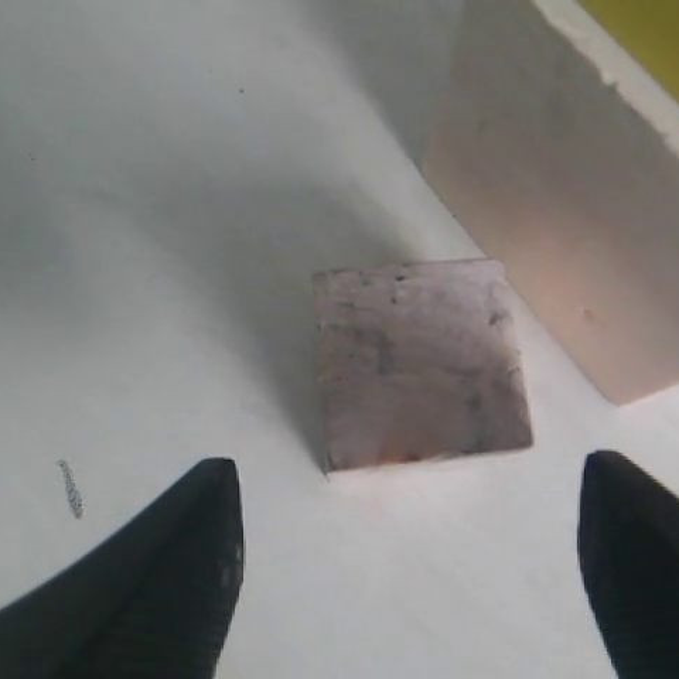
Question for the scene: gripper goes 0.3 in ahead in its facing direction — is the smallest cube at (x=422, y=381) still beyond it? Answer: yes
Operator question: how far should I jog the arm left/right and up/down to center on the smallest cube at (x=422, y=381)? Measure in inches. Count right and up as positive. Answer: (+0.1, +0.6)
